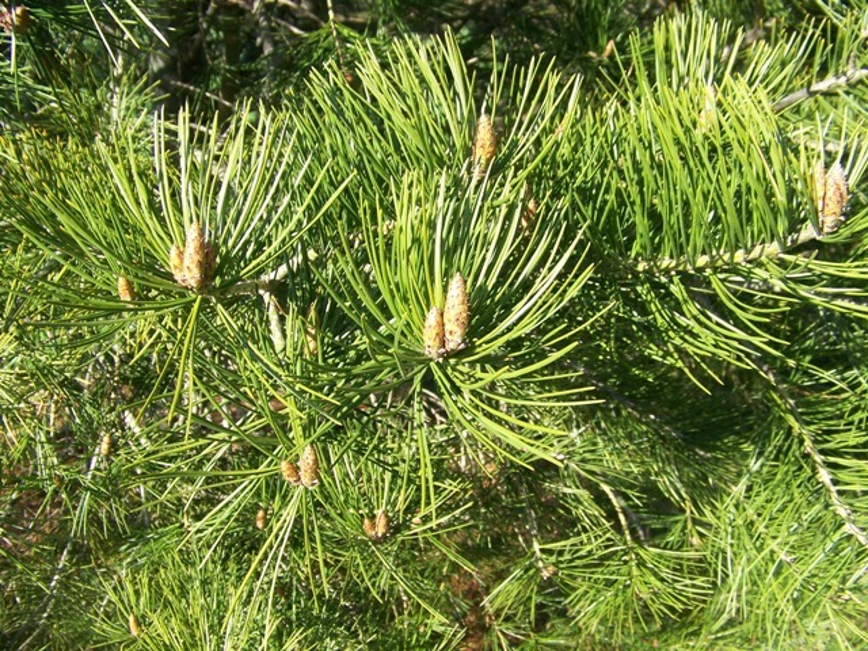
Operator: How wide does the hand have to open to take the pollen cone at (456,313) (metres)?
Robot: roughly 0.012 m
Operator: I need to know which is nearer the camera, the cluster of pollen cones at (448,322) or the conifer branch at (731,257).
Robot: the cluster of pollen cones
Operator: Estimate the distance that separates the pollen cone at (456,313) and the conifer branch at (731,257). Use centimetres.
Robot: roughly 18.7 cm
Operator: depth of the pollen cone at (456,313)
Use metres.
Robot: roughly 0.526 m
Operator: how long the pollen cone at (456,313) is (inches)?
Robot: roughly 1.4 in
